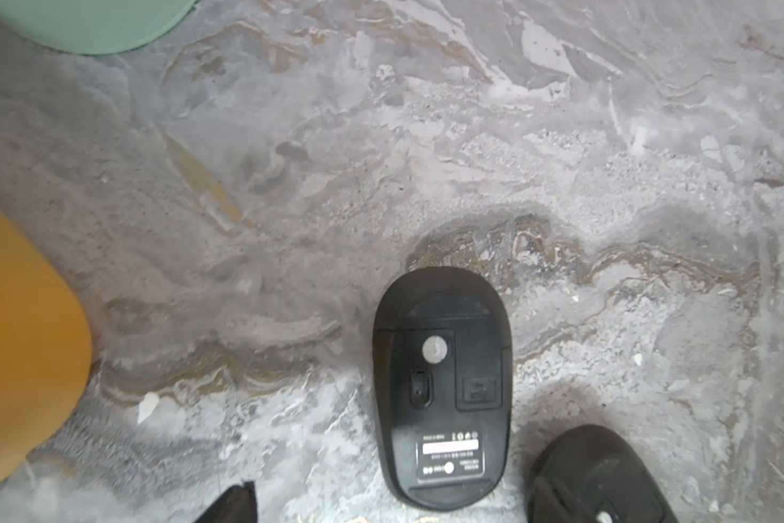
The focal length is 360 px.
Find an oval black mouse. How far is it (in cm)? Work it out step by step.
Position in the image: (443, 344)
Edge pixels: (374, 388), (511, 388)
Size in pixels = 511 - 374 = 137 px
True size ≈ 5.5 cm
Depth = focal length * true size / size in pixels = 360 * 5.5 / 137 = 14.5 cm
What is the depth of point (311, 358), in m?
0.16
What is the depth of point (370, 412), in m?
0.17
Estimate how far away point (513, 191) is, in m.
0.18
